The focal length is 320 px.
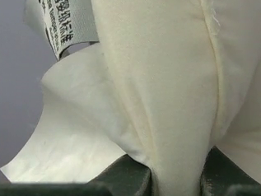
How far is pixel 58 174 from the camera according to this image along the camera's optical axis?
121mm

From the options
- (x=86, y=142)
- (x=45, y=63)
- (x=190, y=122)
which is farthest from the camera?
(x=45, y=63)

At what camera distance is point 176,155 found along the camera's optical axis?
86mm

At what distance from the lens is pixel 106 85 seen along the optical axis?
0.099m

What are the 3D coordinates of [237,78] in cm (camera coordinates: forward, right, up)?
(9.7, 3.3, 0.6)

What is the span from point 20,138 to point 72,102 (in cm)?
87.8

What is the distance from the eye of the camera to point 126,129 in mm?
94

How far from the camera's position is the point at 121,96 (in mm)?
94

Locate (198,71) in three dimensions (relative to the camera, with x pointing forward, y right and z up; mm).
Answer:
(89, 19, 8)

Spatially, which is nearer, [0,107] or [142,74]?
[142,74]

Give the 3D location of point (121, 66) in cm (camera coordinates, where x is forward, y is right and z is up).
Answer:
(9.3, -0.2, 0.9)

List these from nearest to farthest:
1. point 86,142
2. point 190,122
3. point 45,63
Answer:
1. point 190,122
2. point 86,142
3. point 45,63

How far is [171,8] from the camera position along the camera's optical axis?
3.57 inches

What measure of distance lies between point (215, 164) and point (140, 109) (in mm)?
26

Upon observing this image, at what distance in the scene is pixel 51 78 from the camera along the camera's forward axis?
0.363ft

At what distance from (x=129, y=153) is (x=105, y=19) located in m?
0.039

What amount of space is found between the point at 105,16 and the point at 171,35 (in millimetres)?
20

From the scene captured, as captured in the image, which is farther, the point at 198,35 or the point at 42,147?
the point at 42,147

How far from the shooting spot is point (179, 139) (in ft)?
0.284

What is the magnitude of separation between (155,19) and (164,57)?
1.1 cm

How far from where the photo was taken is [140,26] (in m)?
0.091

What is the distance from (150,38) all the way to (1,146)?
0.955 m

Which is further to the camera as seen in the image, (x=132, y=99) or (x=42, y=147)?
(x=42, y=147)
